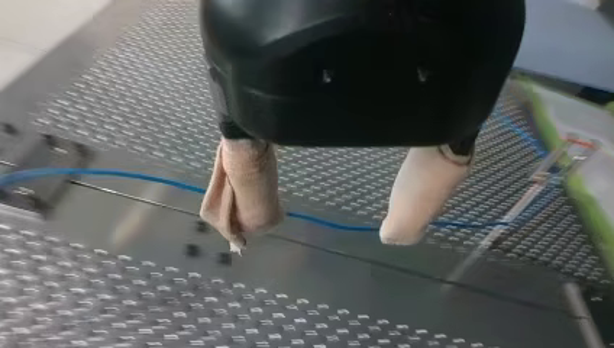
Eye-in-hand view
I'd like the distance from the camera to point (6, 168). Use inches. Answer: 15.8
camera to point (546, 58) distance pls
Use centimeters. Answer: 109.4
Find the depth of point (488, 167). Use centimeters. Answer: 68.6
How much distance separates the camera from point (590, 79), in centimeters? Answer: 108.3
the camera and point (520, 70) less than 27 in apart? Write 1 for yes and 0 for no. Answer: 0
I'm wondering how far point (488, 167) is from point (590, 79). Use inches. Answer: 24.3
